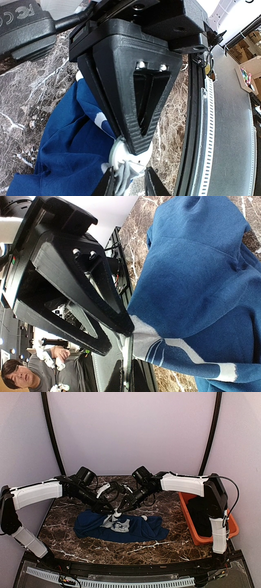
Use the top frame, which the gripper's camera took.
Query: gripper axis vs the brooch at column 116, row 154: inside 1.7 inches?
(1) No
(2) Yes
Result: 2
